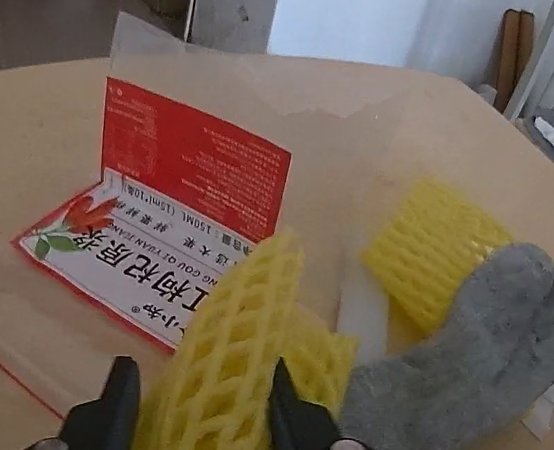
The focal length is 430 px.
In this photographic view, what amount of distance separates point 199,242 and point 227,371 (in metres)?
0.105

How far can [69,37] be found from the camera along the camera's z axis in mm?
2166

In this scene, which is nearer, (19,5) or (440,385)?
(440,385)

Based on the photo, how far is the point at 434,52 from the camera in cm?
188.7

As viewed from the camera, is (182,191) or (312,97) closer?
(182,191)

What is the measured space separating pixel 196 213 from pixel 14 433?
12.2 cm

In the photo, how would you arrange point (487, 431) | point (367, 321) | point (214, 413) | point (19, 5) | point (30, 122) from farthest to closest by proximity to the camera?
point (19, 5) → point (30, 122) → point (367, 321) → point (487, 431) → point (214, 413)

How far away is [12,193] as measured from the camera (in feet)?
0.605

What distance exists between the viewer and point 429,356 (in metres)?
0.153

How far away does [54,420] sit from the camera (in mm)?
117

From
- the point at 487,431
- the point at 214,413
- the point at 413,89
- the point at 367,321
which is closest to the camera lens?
the point at 214,413

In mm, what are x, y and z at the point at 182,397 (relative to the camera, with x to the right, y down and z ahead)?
(-20, 39, 88)

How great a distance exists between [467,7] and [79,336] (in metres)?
2.215

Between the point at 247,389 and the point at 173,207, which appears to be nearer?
the point at 247,389

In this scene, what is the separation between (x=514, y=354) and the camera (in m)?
0.153

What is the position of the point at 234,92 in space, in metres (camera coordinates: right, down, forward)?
(-0.015, -0.051, 0.158)

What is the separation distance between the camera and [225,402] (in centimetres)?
8.8

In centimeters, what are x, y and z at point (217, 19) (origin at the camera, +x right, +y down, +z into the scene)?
(-24.3, -98.0, 183.9)

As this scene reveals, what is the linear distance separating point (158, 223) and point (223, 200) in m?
0.039

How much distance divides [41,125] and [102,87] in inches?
2.51

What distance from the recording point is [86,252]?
0.170 m

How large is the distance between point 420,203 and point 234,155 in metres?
0.084

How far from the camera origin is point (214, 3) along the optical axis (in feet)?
6.034
